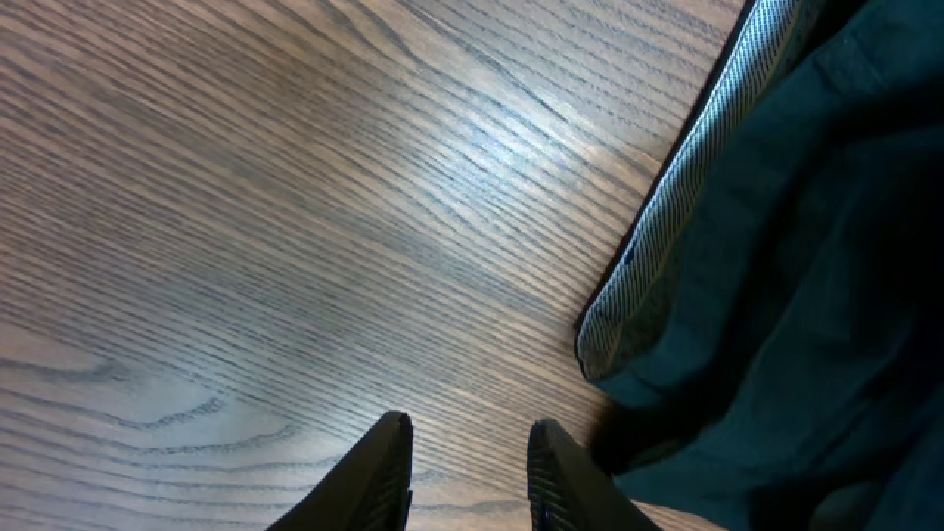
forward end effector travel left to the dark fabric at (850, 191) (centimetres):
12.0
sideways offset of the dark fabric at (850, 191) from fingertips (centimetres; count right as positive):
15.7
